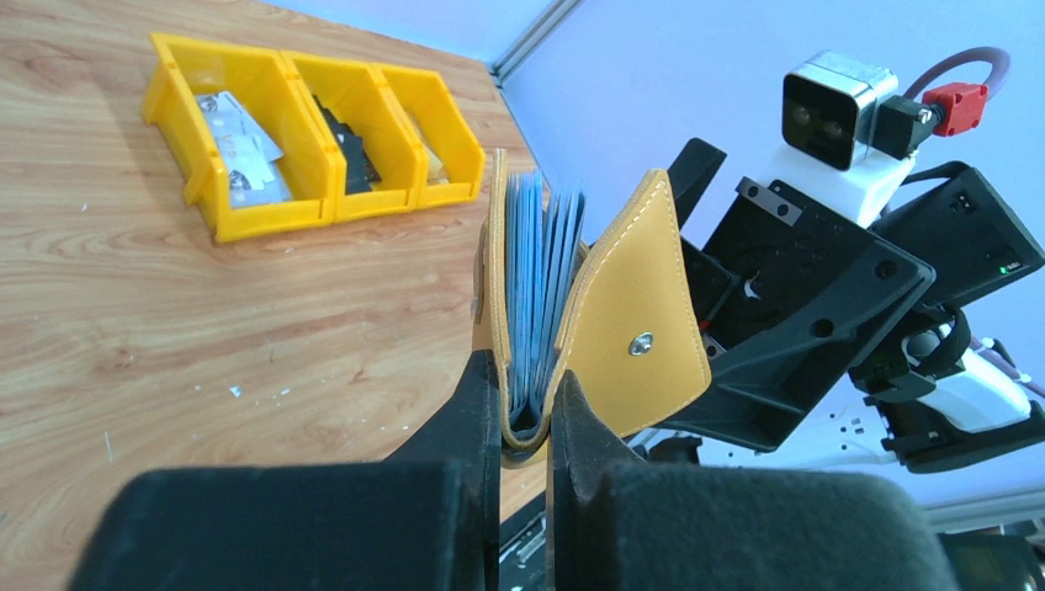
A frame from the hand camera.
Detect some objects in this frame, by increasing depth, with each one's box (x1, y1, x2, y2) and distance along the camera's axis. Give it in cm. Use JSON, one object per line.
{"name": "yellow plastic bin", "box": [143, 33, 339, 241], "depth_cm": 54.5}
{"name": "black plastic part", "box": [313, 95, 381, 195], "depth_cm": 62.0}
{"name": "yellow plastic bin", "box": [282, 52, 426, 222], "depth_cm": 64.5}
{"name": "yellow plastic bin", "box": [377, 64, 484, 208], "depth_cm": 73.8}

